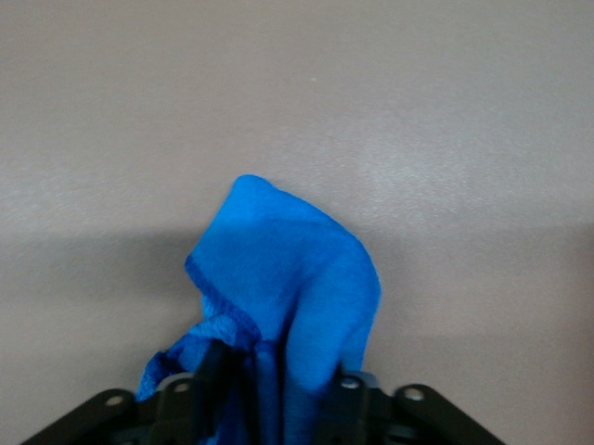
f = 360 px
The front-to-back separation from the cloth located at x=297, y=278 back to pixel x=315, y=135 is 0.021 m.
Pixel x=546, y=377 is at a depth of 0.159 m.
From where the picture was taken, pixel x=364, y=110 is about 0.158 m away.
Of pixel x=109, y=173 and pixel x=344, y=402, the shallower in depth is pixel x=344, y=402.
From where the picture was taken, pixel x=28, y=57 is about 0.159 m away.
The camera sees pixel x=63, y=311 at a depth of 0.161 m.
